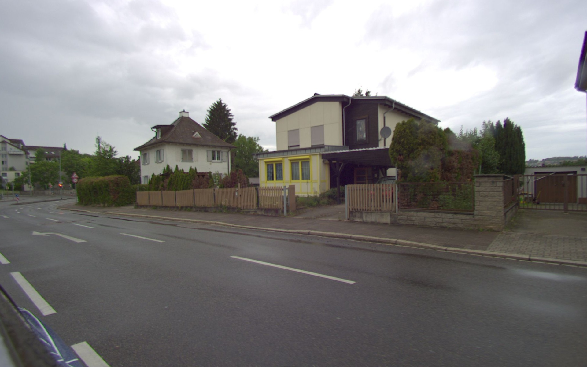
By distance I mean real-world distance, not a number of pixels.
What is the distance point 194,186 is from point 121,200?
11.1m

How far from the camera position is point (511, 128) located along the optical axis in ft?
70.2

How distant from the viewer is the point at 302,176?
2185 cm

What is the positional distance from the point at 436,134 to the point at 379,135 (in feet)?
41.7

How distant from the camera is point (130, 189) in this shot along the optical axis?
26.6 meters

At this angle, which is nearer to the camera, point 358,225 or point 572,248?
point 572,248

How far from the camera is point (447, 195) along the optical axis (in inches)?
379

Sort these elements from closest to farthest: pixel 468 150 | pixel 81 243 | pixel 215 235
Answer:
pixel 81 243, pixel 468 150, pixel 215 235

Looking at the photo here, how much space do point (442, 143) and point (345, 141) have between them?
13119 mm

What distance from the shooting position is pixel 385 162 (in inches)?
707

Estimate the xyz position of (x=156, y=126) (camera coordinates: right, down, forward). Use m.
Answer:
(-15.04, -6.22, 34.76)

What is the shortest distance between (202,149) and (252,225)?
84.2ft

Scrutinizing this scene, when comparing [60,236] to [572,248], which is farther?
[60,236]

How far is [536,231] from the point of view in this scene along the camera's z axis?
768 centimetres

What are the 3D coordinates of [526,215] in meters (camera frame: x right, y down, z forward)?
(7.84, 1.05, 10.08)

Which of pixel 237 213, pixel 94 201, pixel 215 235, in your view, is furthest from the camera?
pixel 94 201

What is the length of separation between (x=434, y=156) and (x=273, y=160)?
15177mm

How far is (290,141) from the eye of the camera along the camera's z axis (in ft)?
83.3

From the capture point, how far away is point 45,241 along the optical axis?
9.39m

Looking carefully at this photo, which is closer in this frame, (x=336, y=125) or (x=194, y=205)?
(x=194, y=205)

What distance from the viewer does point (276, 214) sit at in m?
13.2

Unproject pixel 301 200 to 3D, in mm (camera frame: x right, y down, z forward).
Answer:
(643, 919, 15848)

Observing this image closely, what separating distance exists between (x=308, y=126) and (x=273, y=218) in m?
12.9
